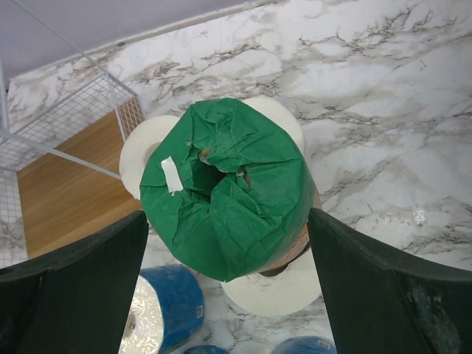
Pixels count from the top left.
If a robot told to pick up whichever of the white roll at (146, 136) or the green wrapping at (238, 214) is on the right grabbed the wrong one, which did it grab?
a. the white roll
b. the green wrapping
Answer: a. the white roll
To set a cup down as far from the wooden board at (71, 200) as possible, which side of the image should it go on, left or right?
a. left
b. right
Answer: b. right
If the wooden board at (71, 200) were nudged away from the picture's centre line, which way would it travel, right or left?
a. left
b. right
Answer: a. left
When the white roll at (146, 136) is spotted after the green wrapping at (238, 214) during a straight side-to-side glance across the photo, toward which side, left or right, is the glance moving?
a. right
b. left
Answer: b. left
